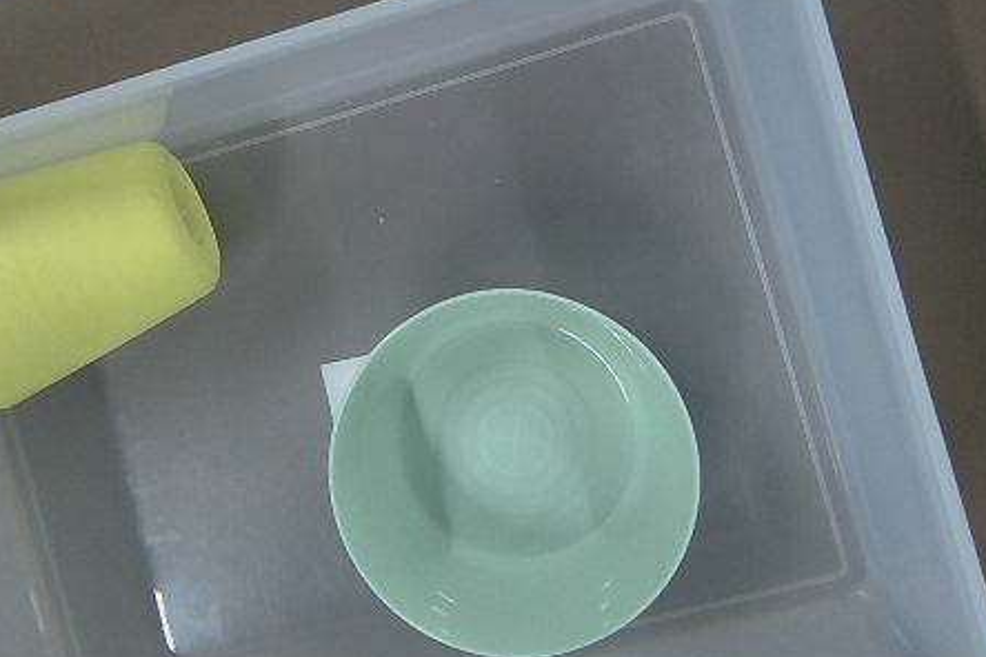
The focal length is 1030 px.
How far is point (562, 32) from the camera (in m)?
0.370
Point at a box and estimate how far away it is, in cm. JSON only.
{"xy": [836, 236], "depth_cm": 29.9}
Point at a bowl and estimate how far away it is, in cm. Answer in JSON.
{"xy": [516, 473], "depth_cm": 37.5}
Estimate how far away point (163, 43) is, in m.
0.389
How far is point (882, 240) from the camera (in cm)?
26.6
